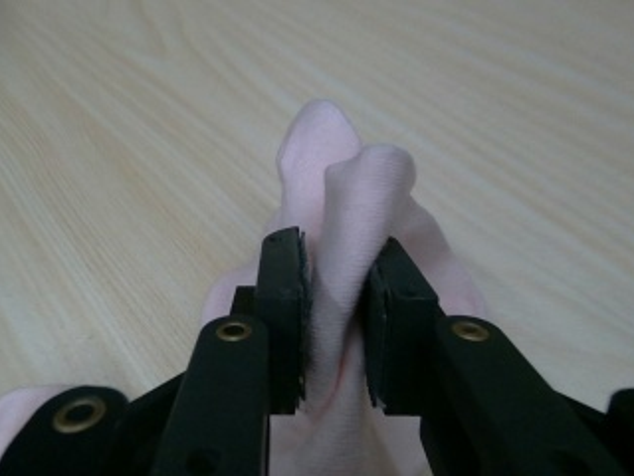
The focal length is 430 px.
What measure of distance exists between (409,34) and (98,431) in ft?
0.68

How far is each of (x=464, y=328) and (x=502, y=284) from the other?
9.3 cm

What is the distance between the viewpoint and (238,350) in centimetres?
6.6

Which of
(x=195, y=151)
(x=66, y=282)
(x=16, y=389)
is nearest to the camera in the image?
(x=16, y=389)

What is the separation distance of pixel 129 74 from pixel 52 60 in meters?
0.05

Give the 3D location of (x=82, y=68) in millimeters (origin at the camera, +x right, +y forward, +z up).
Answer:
(-121, 212, 87)

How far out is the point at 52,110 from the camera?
20.2 cm

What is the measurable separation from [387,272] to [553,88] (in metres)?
0.15

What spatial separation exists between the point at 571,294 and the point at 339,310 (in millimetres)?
106

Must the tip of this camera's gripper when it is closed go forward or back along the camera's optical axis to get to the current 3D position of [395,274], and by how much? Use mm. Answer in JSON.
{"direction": "back", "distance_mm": 29}

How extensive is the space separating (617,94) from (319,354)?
0.587ft

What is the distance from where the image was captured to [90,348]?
0.15 m

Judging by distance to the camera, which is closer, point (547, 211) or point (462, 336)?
point (462, 336)

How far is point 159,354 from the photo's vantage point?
152mm

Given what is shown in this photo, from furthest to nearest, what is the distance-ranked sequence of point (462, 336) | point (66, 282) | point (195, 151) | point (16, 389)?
point (195, 151) > point (66, 282) > point (16, 389) > point (462, 336)

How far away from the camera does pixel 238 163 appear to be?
18.3 cm

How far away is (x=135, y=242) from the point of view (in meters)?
0.17

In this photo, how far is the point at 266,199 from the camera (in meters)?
0.18

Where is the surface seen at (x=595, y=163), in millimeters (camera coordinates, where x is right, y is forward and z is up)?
(108, 175, 29)

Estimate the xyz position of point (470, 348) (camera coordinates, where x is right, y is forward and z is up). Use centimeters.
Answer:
(2.4, 6.8, -1.7)

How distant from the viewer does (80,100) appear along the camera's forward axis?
0.20 m

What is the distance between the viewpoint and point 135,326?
0.515ft

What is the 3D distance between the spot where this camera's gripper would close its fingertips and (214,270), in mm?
66

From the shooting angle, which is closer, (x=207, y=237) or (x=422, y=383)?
(x=422, y=383)

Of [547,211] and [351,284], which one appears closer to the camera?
[351,284]

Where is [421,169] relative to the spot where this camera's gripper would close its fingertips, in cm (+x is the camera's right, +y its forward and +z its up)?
(4.1, 6.5, 3.6)

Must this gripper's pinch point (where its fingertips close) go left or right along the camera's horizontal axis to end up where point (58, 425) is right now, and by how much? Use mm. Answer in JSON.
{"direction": "left", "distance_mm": 35}
